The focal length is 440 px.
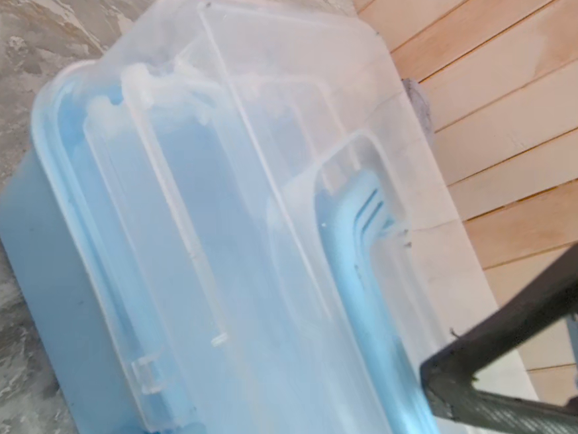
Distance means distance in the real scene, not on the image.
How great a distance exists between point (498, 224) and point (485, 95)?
0.156 metres

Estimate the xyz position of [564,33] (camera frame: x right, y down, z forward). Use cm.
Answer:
(29.8, -18.9, 61.7)

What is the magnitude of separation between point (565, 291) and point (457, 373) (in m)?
0.042

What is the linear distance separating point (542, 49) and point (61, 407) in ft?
2.128

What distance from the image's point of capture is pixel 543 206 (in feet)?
2.121

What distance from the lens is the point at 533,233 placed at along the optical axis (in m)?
0.655

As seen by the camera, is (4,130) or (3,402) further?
(4,130)

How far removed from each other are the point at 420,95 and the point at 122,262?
1.756ft

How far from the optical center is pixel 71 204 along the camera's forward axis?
0.118m

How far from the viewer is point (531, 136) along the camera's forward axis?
0.644 meters

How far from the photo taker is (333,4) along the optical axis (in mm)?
592

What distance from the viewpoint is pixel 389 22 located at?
27.58 inches

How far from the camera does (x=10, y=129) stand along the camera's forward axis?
191 millimetres

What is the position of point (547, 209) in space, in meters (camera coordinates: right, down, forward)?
(0.306, -0.003, 0.645)

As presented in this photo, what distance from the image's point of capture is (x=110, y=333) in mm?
119

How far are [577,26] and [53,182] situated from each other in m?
0.646

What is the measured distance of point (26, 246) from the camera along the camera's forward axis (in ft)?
0.503

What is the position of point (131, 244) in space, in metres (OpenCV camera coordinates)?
(-0.042, 0.007, 0.113)

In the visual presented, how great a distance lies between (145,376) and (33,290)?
0.075 m
